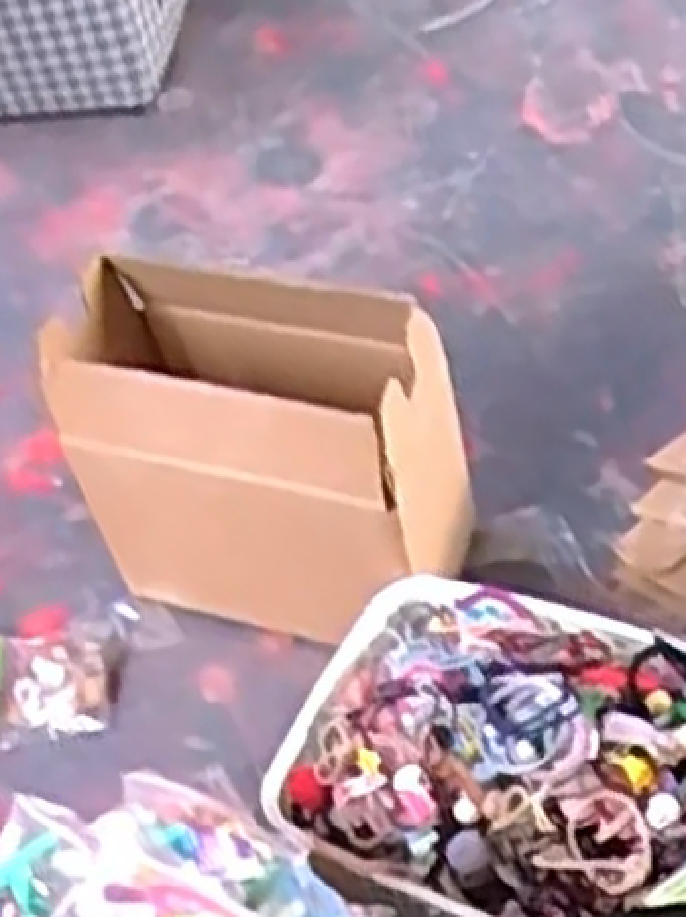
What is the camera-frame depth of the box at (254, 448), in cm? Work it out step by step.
Edges: (60, 448), (464, 448)
Real span across the view: about 26.0 cm
Apparent span = 464 - 60 = 404 px
Focal length: about 1510 px
Distance = focal length * real span / apparent span = 1510 * 26.0 / 404 = 97.2 cm
